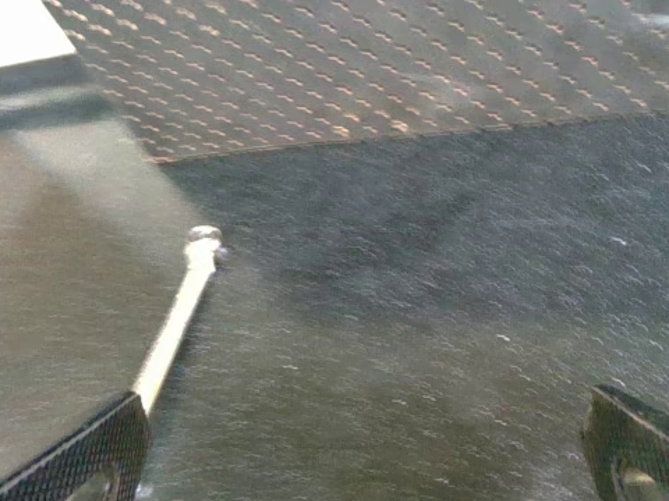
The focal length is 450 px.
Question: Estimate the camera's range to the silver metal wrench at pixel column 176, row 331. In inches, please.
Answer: 13.2

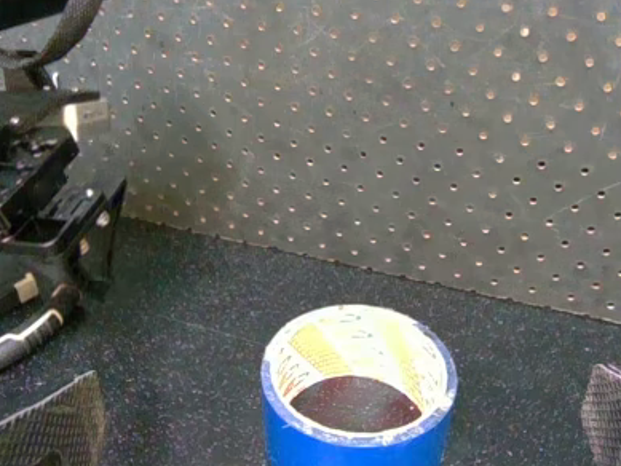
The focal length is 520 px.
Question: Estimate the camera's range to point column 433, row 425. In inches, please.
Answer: 8.6

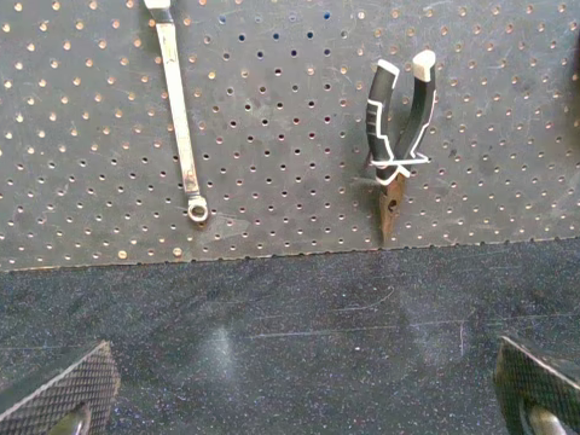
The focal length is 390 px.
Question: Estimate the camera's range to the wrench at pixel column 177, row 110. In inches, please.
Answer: 12.3

